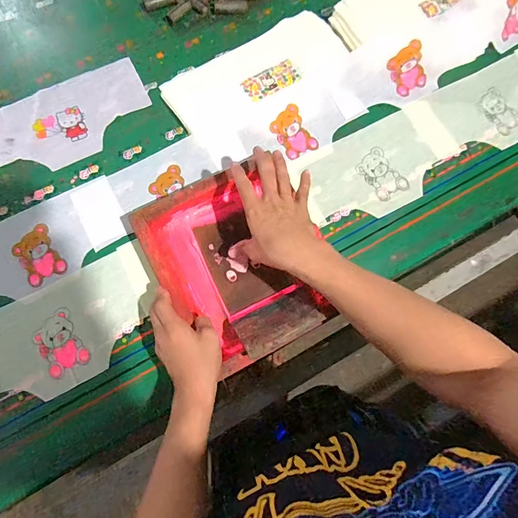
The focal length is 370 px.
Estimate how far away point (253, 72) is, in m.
0.640
